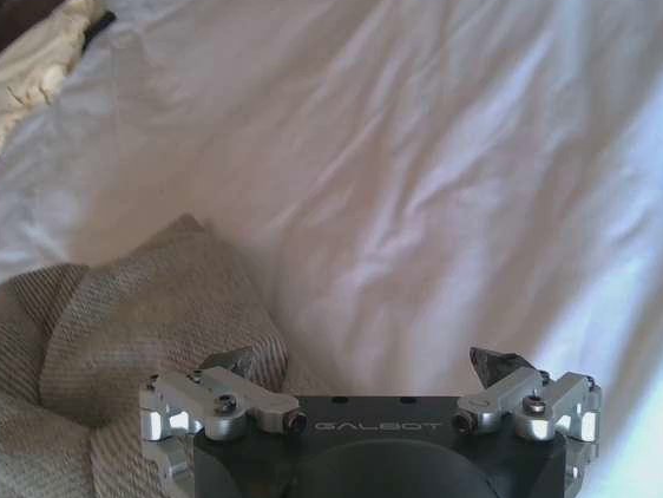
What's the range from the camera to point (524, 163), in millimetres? 331 mm
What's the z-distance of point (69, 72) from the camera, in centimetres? 117.7 cm
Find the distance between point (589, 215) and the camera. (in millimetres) 286 mm
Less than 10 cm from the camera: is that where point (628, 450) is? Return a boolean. false
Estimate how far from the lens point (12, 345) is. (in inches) 14.5 in
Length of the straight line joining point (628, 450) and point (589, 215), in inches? 5.4 in
